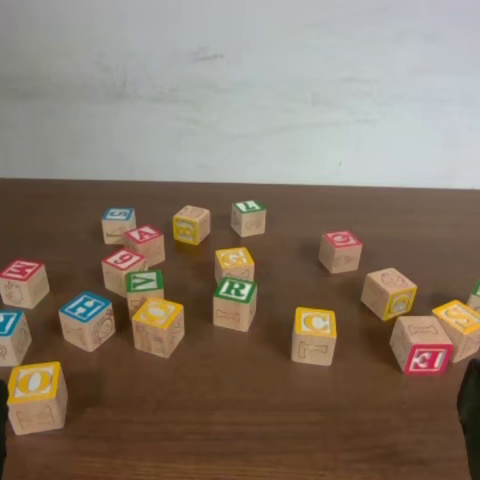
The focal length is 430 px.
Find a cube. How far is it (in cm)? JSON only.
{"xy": [0, 338], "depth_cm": 30.7}
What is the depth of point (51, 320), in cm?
36.7
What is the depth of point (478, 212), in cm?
55.3
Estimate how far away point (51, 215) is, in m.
0.535
